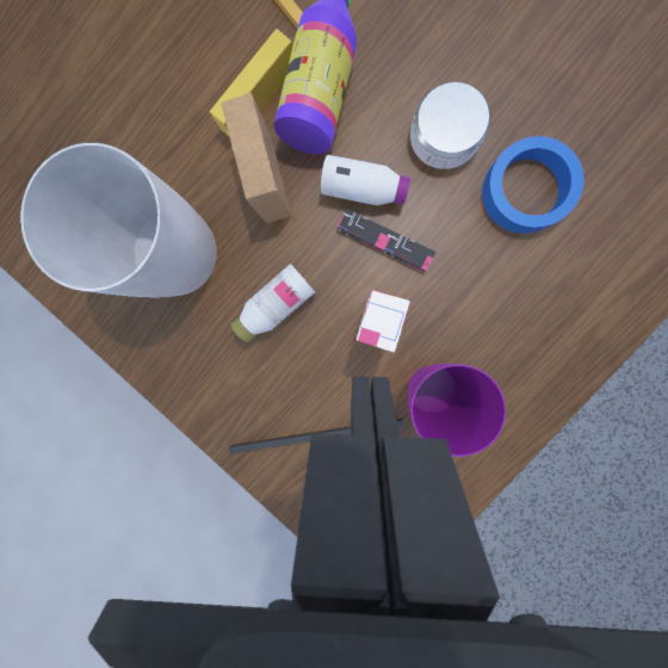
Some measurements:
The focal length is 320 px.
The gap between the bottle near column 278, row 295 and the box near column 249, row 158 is 6.4 cm.
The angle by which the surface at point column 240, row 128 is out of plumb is 90°.
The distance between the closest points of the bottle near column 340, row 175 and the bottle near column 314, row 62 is 1.0 cm.
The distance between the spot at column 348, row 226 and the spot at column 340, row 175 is 5.7 cm.
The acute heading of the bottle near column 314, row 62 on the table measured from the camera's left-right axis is 75°.
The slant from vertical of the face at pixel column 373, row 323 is 90°.
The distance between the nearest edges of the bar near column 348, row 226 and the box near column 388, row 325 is 5.5 cm.
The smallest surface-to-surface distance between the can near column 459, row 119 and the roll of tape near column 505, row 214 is 2.5 cm.
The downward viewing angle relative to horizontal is 86°.
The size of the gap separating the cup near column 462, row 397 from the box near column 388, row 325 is 3.6 cm.
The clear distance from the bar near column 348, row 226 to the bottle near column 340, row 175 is 1.0 cm.
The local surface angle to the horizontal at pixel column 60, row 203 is 89°.
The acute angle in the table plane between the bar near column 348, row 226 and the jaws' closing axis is 25°.
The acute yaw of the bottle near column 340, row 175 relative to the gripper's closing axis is 11°.
